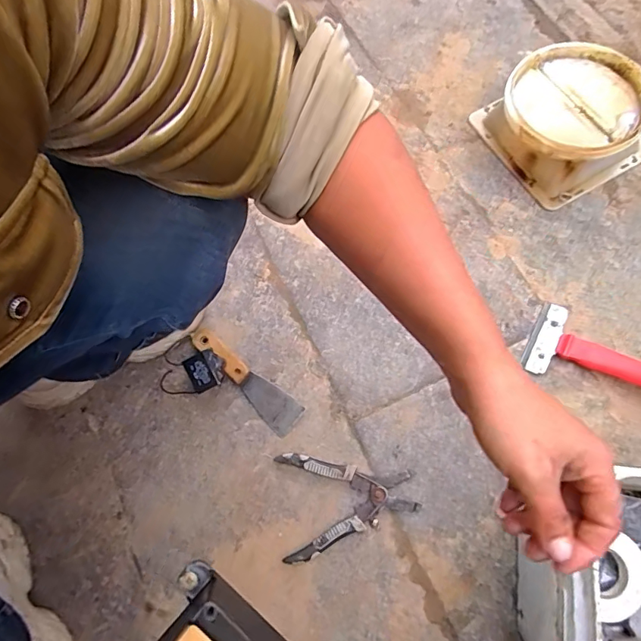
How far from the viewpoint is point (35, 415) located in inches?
24.39

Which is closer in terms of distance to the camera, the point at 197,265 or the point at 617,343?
the point at 197,265

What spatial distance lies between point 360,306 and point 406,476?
0.226 metres

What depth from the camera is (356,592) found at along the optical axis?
0.523 meters

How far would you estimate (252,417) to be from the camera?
0.588 meters

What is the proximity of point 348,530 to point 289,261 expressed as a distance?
36.2cm

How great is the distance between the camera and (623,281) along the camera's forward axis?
0.626m

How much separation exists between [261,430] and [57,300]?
0.398 metres

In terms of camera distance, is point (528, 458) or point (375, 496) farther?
point (375, 496)

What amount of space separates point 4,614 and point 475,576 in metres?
0.495

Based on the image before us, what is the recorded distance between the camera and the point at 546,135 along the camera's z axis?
616mm

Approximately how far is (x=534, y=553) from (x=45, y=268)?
0.309 meters

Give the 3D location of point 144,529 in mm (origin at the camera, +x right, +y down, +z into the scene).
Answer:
(-214, 254, 556)

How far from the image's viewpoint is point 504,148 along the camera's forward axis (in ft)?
2.277

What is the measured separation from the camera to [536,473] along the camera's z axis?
9.91 inches

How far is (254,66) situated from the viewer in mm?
228

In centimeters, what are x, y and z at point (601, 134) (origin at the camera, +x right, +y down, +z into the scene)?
(38.3, -25.3, 62.2)

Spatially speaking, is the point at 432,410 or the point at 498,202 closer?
the point at 432,410

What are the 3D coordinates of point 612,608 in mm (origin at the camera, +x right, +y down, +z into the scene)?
(259, 256, 405)

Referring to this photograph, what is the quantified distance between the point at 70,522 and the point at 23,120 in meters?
0.555

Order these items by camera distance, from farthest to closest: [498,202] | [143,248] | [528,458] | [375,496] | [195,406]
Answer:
[498,202], [195,406], [375,496], [143,248], [528,458]

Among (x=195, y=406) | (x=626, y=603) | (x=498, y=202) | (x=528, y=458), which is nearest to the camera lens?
(x=528, y=458)

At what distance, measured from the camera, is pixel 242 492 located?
561 mm
